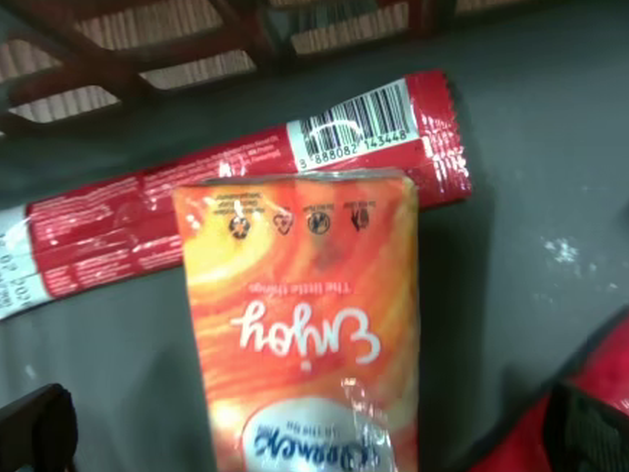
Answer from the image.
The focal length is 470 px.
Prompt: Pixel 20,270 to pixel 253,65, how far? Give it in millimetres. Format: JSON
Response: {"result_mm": 94}

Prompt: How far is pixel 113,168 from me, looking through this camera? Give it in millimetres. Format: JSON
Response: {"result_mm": 138}

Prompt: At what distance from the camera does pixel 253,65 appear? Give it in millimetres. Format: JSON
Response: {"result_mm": 118}

